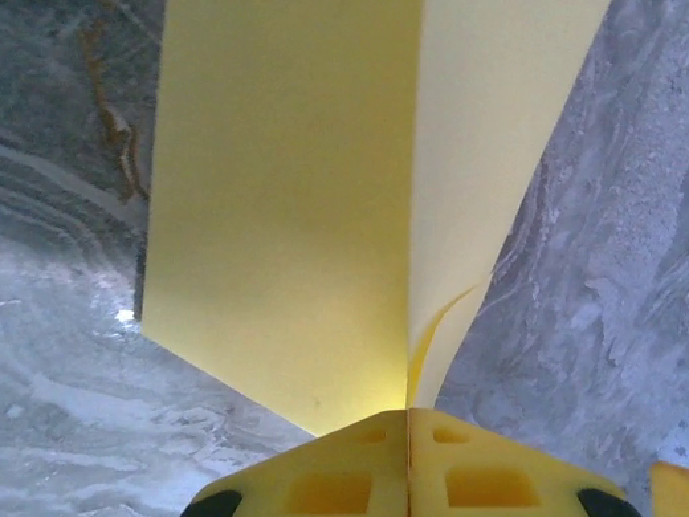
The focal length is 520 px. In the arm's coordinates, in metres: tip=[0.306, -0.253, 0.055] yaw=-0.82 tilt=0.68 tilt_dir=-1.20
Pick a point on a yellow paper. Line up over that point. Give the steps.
Yellow paper: pixel (367, 81)
Spot straight below the gripper: (344, 362)
Offset right in the picture ≈ 0.012 m
Offset up in the picture ≈ 0.055 m
Picture right, in the arm's axes = (cos(yaw), sin(yaw)) = (cos(-0.82), sin(-0.82)) = (0.682, -0.731)
Picture up, in the arm's axes = (-sin(yaw), cos(yaw)) = (0.731, 0.682)
Move = offset right * picture right + offset up * picture up = 0.012 * (0.682, -0.731) + 0.055 * (0.731, 0.682) = (0.048, 0.029) m
Target = tip + move = (0.306, -0.253) + (0.048, 0.029) = (0.354, -0.224) m
Distance to move = sqrt(0.048^2 + 0.029^2) = 0.056 m
Lined up to begin with (within 0.02 m)? 0.056 >= 0.02, so no
